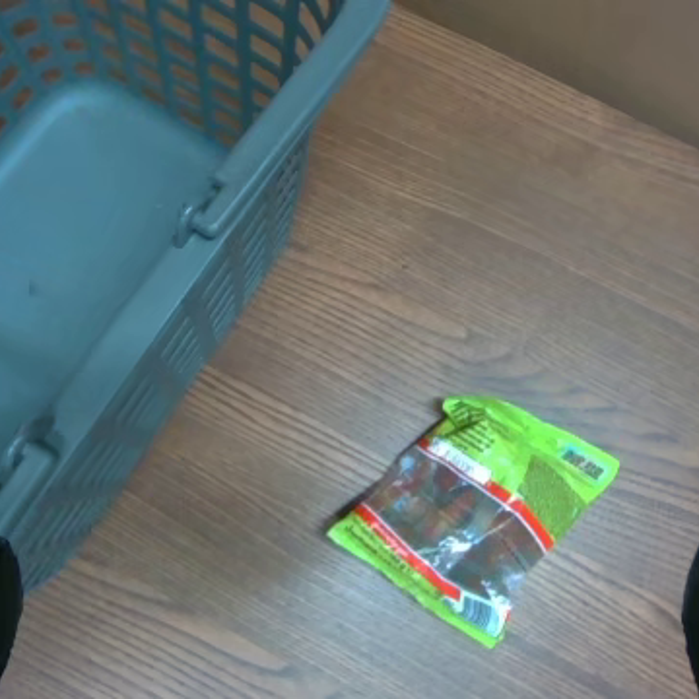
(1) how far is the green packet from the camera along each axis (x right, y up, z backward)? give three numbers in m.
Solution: 0.101, -0.096, -0.443
